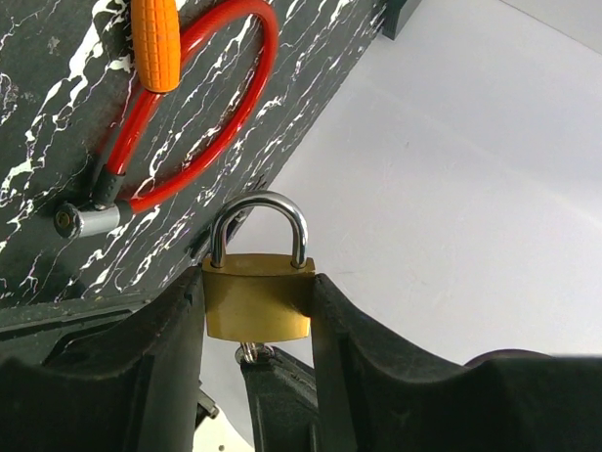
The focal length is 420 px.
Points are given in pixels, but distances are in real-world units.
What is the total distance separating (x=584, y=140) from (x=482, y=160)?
0.537 feet

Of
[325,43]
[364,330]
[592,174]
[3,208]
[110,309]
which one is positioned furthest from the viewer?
[592,174]

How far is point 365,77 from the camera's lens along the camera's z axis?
773 mm

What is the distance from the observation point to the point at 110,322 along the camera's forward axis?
463mm

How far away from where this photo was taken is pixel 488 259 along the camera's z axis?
0.729m

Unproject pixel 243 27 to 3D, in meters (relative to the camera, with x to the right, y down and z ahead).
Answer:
(-0.047, -0.161, 0.342)

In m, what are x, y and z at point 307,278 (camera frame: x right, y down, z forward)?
(0.002, 0.017, 0.140)

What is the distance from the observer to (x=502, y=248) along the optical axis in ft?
2.391

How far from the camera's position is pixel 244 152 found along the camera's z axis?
52.6 centimetres

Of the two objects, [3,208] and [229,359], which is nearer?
[3,208]

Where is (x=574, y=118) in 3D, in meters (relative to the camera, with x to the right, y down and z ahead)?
(0.452, -0.178, 0.741)

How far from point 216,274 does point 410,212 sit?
0.647 metres

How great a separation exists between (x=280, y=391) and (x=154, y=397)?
97 mm

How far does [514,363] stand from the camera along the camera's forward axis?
3.5cm

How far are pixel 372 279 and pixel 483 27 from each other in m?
0.480

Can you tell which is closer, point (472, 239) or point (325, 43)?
point (325, 43)

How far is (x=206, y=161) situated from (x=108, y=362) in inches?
14.36

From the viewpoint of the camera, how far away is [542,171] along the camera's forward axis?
2.415ft

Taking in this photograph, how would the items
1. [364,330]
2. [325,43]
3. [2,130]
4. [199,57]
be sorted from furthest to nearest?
[325,43] → [199,57] → [2,130] → [364,330]

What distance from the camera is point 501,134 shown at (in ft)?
2.451

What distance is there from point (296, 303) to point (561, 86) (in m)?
0.790

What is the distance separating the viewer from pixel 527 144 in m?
0.742

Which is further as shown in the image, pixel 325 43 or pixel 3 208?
pixel 325 43
